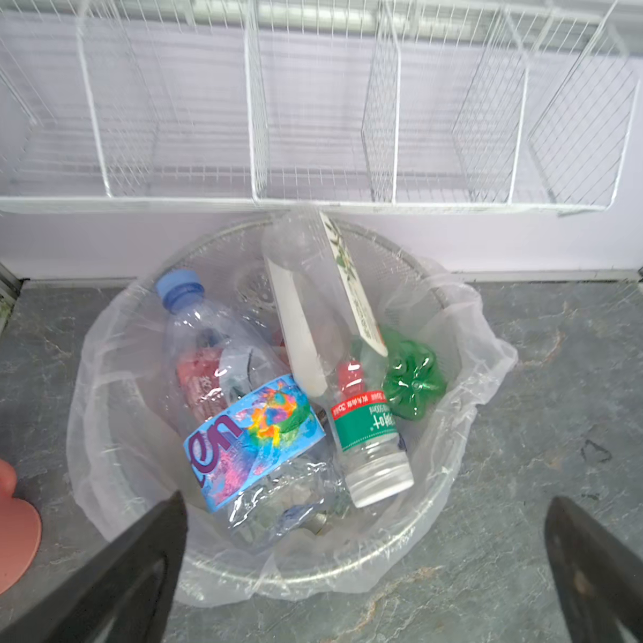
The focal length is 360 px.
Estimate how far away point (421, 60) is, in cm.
37.6
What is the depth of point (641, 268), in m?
0.765
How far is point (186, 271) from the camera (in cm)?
29.9
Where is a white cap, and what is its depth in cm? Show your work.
Position in the image: (383, 476)
Edge pixels: (348, 491), (409, 467)
Size in pixels = √((409 - 348)² + (491 - 467)²) = 66 px
True size ≈ 4.1 cm
Depth = focal length × true size / size in pixels = 360 × 4.1 / 66 = 22.4 cm
